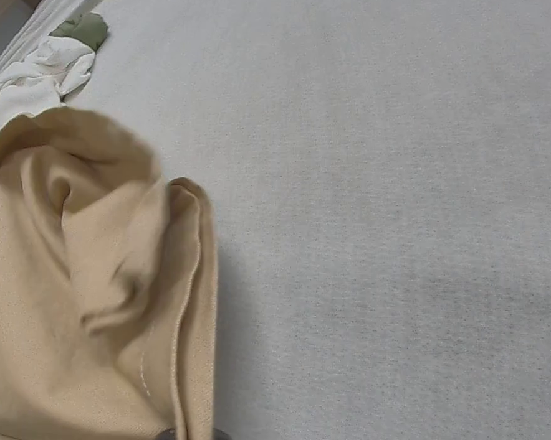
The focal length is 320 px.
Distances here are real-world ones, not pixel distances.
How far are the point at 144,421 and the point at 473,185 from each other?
0.420ft

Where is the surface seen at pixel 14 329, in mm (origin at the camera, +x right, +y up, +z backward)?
(-99, -41, -92)

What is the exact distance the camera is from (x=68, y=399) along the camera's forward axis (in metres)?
0.084

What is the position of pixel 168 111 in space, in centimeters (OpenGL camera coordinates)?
(-6.1, 6.6, -18.2)

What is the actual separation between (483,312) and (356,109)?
0.087 meters

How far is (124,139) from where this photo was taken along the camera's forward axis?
11.5 centimetres

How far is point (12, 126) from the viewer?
0.112m

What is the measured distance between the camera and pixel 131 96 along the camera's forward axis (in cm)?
21.1

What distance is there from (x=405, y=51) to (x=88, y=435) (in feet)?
0.648

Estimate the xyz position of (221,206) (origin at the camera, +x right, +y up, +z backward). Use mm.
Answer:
(-22, 6, -136)

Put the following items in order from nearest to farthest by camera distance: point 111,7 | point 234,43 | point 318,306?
point 318,306
point 234,43
point 111,7

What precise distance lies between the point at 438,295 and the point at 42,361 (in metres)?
0.135

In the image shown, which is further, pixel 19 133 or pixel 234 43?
pixel 234 43

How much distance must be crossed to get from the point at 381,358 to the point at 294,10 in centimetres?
18.6

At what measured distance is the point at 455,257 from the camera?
0.095m

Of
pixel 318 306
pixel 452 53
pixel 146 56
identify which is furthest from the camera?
pixel 146 56

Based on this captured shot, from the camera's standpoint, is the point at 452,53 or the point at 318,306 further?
the point at 452,53

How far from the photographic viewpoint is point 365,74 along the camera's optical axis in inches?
5.46

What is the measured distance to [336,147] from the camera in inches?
5.05

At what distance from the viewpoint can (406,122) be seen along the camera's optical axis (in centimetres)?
12.2

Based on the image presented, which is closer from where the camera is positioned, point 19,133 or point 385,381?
point 385,381

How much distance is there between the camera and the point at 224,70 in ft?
0.585
